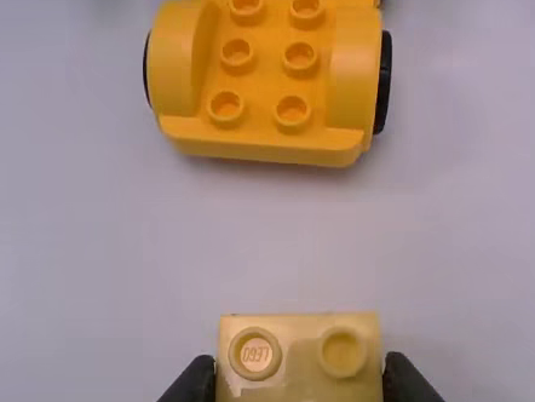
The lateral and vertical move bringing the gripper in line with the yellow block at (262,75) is 1.0 cm left and 5.0 cm up.
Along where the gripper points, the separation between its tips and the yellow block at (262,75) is 5.3 cm.
